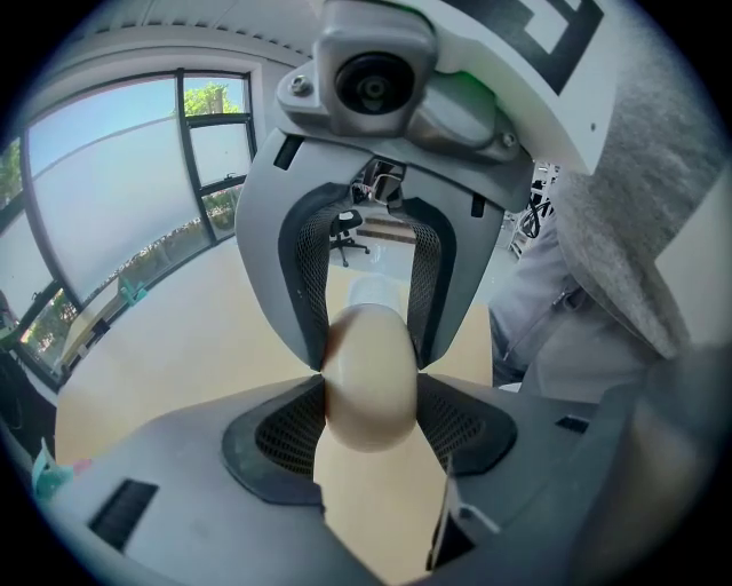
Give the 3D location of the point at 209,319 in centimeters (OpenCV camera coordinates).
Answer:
(-41.4, 7.2, 34.9)

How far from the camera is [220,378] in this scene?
0.249 m

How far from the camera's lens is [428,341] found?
0.105m

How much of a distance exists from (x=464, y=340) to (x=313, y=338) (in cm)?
33.6

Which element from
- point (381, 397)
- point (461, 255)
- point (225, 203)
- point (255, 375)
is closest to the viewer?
point (381, 397)

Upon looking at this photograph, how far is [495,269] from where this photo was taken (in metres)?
2.007

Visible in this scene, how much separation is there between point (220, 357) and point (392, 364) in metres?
0.402

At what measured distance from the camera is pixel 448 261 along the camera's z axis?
3.64 inches

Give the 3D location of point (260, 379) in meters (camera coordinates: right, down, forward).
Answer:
(-0.198, 0.158, 0.262)

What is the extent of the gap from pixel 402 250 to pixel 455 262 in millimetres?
2263

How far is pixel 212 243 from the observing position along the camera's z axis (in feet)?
5.724

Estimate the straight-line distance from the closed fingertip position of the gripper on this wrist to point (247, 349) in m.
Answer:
0.329

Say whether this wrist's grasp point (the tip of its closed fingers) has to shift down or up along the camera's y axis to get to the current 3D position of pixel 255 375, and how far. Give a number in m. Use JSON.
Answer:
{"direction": "down", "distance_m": 0.101}

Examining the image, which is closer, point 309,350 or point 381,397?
point 381,397

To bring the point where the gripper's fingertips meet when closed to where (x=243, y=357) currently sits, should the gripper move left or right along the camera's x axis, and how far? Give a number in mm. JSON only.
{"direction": "left", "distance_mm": 263}

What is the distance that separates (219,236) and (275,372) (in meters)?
2.594

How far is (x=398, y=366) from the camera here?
71mm

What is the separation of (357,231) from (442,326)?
2.683m

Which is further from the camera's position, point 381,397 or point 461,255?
point 461,255

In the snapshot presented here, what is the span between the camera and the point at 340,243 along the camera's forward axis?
218.5 cm

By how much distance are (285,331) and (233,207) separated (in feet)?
9.297

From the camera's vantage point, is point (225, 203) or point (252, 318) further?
point (225, 203)

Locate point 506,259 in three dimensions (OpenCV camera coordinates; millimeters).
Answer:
(2087, -507, 2229)

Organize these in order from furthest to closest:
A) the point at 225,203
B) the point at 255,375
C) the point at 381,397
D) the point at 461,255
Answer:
the point at 225,203, the point at 255,375, the point at 461,255, the point at 381,397

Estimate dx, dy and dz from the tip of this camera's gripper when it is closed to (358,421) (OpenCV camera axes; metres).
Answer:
(-0.013, -0.001, -0.050)

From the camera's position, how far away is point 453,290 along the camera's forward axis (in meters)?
0.095

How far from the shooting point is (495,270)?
6.516ft
